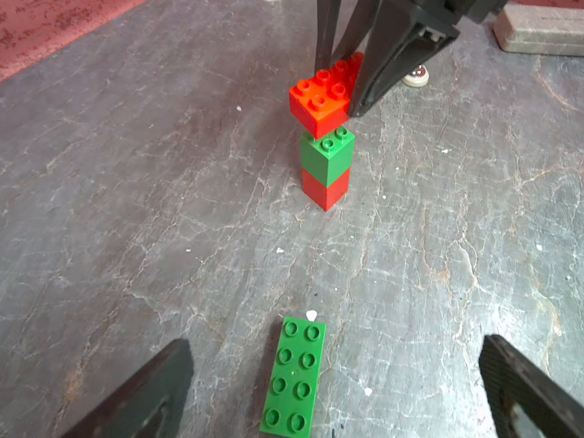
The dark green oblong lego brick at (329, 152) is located 6 inches from the end effector's fingertips.
